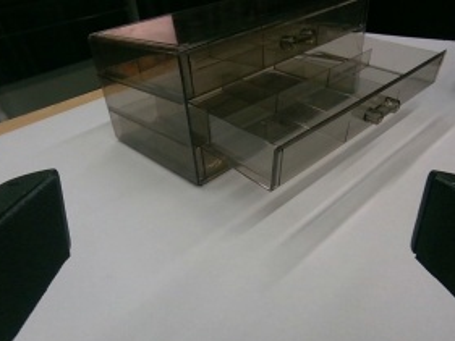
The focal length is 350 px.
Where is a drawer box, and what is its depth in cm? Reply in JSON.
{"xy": [246, 84], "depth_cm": 27.2}
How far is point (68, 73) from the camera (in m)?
1.663
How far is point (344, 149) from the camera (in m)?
0.305
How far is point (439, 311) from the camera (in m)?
0.172
